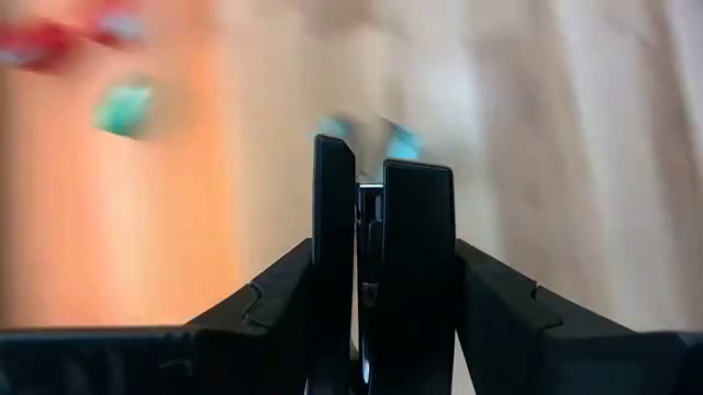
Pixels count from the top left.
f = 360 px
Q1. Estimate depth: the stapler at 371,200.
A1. 92 mm

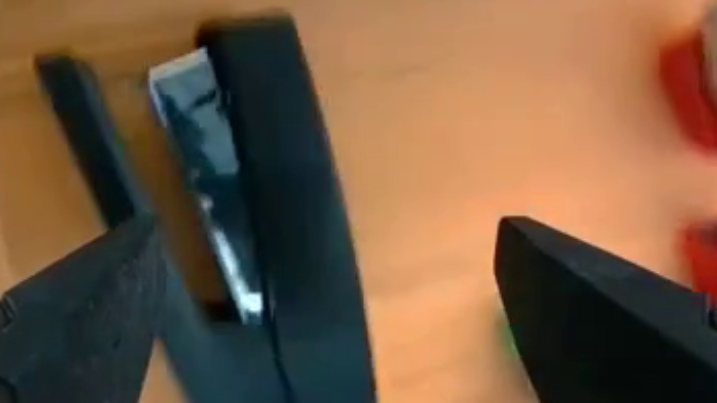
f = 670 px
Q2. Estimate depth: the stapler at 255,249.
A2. 141 mm

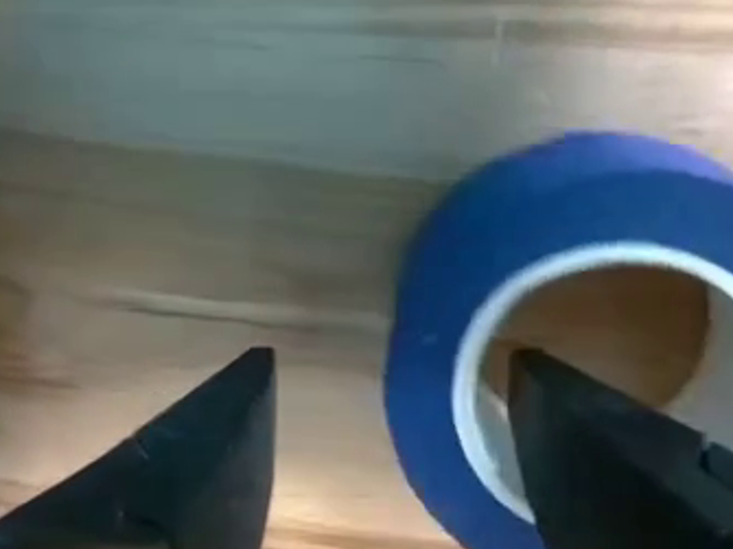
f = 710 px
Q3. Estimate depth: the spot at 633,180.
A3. 87 mm

